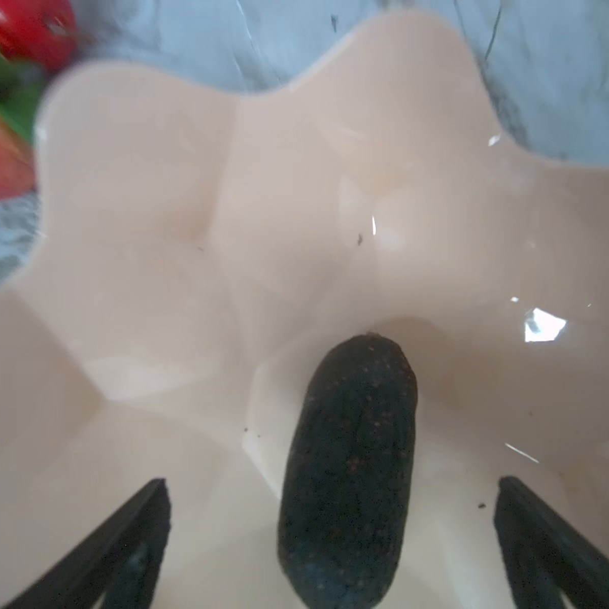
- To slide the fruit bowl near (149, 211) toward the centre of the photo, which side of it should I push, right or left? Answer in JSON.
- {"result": "left"}
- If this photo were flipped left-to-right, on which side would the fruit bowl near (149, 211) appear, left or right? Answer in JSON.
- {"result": "right"}
